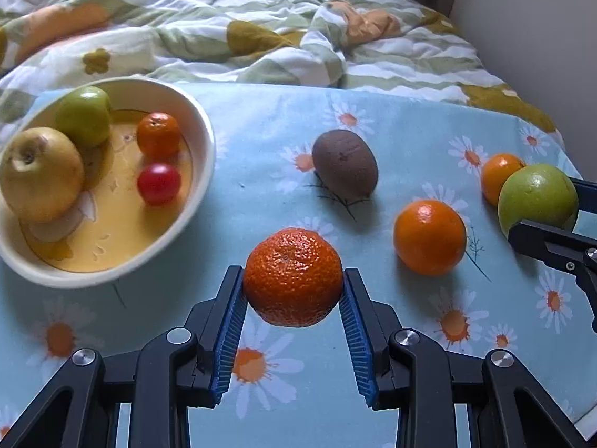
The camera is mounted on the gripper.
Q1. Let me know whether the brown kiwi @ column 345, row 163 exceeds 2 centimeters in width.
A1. Yes

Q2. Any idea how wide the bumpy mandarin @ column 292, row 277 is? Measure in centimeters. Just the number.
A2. 3

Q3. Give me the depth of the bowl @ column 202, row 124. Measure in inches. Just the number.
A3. 9

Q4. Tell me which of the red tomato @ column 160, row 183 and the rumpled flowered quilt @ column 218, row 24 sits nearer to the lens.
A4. red tomato

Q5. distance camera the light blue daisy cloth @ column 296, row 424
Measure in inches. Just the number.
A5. 6

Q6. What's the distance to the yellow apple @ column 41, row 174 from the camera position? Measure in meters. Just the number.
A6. 0.17

